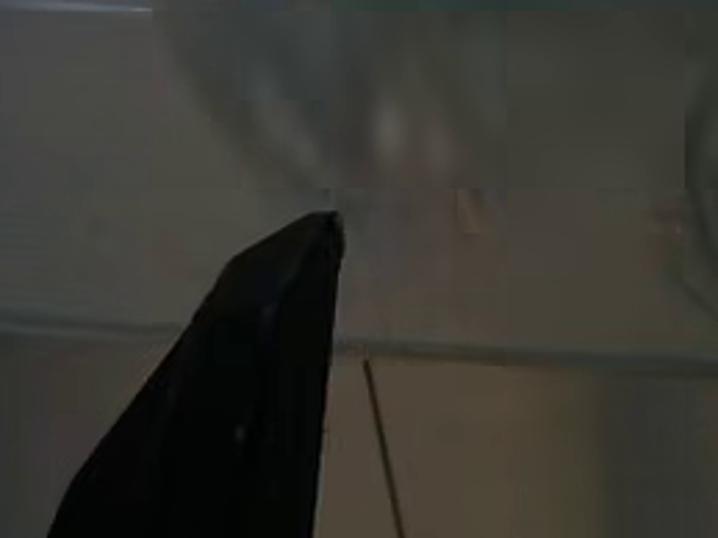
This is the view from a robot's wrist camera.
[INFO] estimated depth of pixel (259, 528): 81 mm.
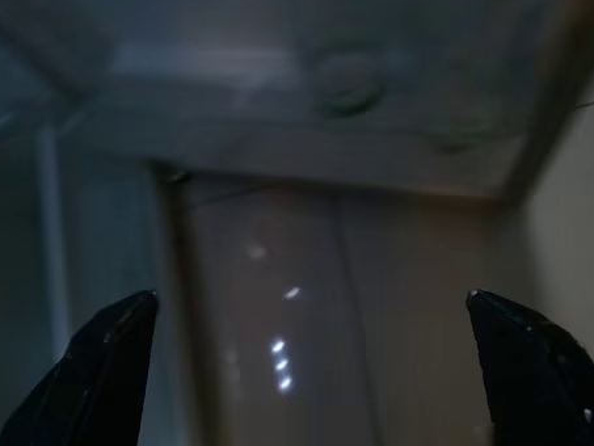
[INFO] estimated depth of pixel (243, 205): 821 mm.
